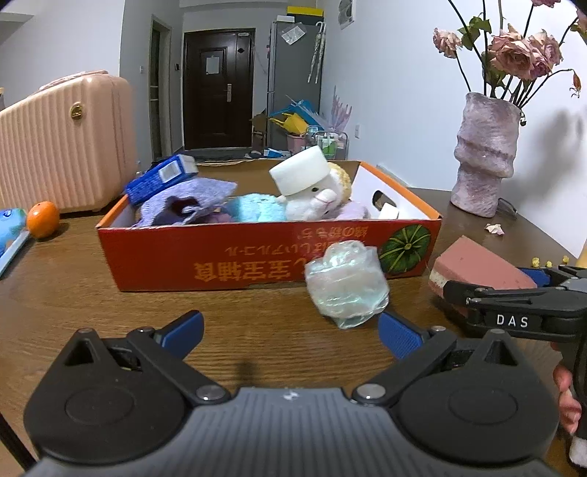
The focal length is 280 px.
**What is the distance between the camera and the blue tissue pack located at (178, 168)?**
254mm

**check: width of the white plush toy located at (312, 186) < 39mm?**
No

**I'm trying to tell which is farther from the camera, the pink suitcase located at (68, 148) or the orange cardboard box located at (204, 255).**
The pink suitcase

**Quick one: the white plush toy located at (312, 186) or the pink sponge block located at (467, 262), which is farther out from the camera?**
The white plush toy

